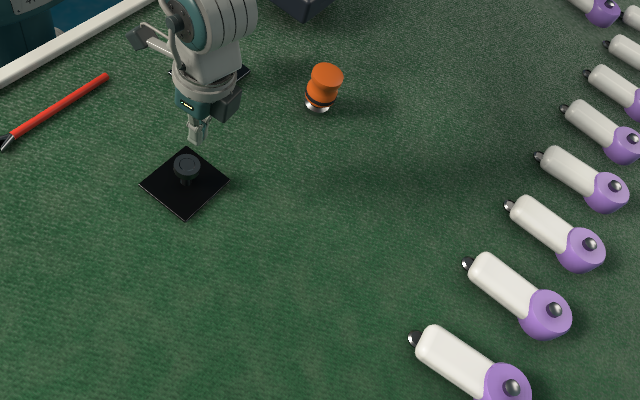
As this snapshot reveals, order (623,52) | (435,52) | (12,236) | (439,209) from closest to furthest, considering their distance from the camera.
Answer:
1. (12,236)
2. (439,209)
3. (435,52)
4. (623,52)

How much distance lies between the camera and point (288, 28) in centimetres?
100.8

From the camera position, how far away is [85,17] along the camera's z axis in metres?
1.909

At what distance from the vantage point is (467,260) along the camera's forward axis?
83.8 centimetres

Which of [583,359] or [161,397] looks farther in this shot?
[583,359]

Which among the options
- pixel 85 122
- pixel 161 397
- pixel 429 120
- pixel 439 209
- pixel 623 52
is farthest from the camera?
pixel 623 52

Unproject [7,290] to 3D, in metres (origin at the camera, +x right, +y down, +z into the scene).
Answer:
(-0.381, 0.110, 0.648)

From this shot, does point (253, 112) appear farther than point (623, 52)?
No

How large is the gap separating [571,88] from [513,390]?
2.355ft

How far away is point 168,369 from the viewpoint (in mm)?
649

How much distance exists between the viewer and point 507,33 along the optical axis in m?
1.180

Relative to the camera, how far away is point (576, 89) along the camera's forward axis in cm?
114.1

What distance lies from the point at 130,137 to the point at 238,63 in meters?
0.312

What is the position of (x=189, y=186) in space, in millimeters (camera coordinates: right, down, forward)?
(-191, -20, 775)

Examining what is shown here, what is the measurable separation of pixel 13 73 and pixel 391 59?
2.136 ft

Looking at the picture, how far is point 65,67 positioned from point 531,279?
0.815 metres

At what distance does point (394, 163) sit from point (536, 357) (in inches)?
14.71

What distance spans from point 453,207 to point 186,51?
1.750 ft

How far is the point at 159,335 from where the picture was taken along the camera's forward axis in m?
0.667

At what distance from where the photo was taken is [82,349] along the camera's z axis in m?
0.636

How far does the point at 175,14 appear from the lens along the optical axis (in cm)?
48.5

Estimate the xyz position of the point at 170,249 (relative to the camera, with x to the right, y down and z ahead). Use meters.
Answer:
(-0.205, 0.068, 0.727)

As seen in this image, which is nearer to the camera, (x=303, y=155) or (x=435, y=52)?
(x=303, y=155)
